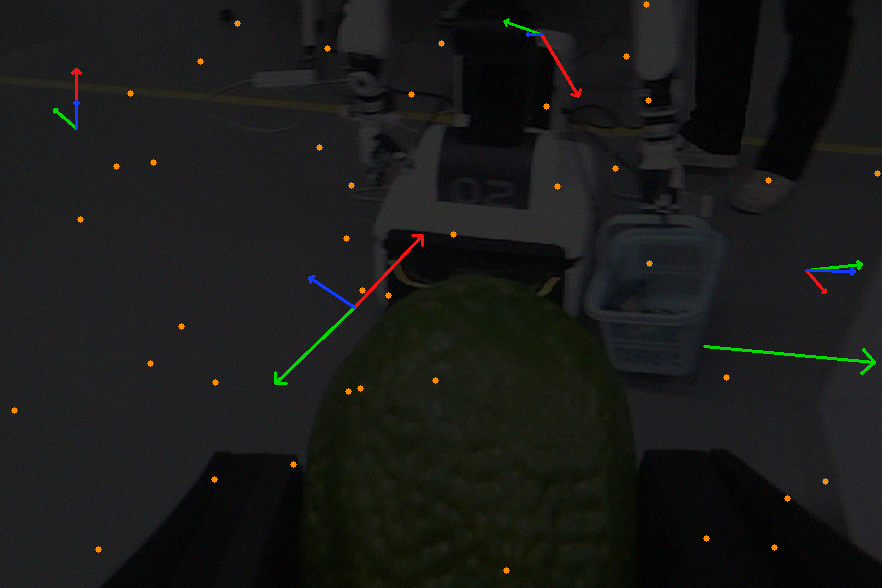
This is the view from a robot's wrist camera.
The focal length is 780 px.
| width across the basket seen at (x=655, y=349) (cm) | 25.8 |
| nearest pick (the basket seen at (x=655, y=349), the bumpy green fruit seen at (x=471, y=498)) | bumpy green fruit |
